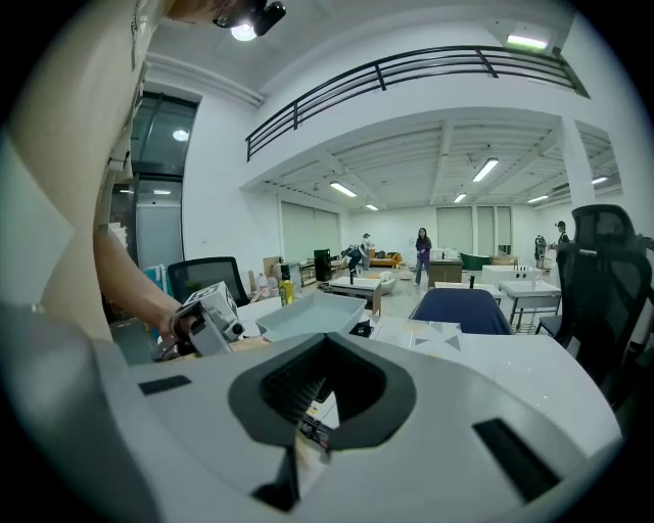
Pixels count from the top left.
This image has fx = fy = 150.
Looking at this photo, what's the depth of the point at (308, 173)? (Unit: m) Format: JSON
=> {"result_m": 3.16}
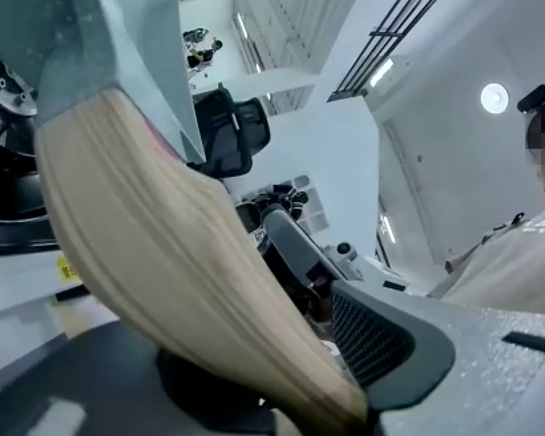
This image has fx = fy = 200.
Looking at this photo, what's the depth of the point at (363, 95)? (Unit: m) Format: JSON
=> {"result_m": 3.52}
